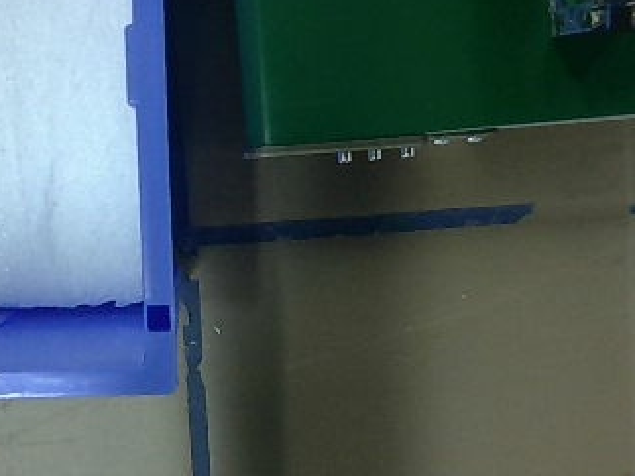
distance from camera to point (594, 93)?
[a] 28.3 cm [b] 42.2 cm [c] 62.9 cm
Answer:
b
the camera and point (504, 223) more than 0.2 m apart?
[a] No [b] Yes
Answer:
b
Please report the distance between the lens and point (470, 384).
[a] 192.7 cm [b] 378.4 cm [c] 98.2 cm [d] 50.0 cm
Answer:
d
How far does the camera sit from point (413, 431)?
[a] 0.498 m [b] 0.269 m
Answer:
a
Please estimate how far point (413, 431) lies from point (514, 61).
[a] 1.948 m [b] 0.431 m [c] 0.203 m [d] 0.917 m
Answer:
c
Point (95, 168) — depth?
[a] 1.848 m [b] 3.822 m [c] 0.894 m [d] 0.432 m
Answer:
d
